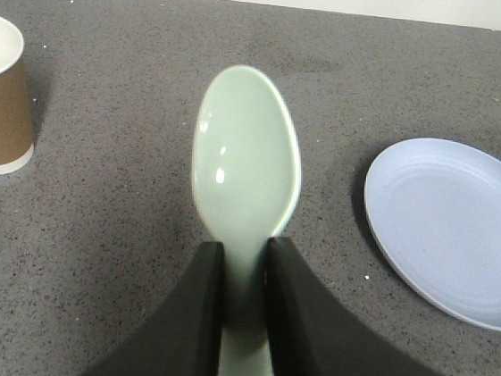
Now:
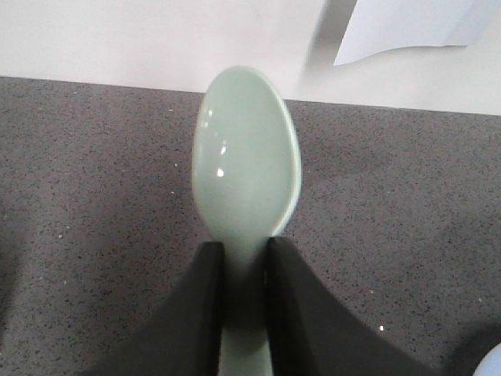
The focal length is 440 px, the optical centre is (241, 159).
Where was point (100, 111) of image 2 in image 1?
[106, 2]
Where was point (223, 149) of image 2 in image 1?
moved
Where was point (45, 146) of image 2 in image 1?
[65, 21]
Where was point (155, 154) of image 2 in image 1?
[150, 31]
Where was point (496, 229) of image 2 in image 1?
[415, 90]
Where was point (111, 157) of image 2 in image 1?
[115, 31]
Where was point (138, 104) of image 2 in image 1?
[136, 0]
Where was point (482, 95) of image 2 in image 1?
[415, 1]
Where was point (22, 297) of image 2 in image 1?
[55, 105]
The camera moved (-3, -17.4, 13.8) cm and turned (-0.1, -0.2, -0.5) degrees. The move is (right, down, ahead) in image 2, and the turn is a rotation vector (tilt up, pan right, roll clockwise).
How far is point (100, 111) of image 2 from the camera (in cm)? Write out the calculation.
Same point in image 1: (106, 2)
Lens distortion: small
With the camera's turn undone = (106, 2) rotated by (0.1, 0.2, 0.5) degrees = (109, 0)
Shift in y = 0 - 111 = -111 px
Pixels from centre = 0 - 159 = -159 px
Depth = (focal length * move down - pixels from centre * move ahead) / shift = (440 * (-17.4) - (-159) * 13.8) / (-111) = (-7656 - (-2194.2)) / (-111) = -5461.8 / (-111) = 49.2 cm
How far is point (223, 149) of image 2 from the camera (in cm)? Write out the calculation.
Same point in image 1: it moved, so can't triangulate
Estimated depth ≈ 13.1 cm
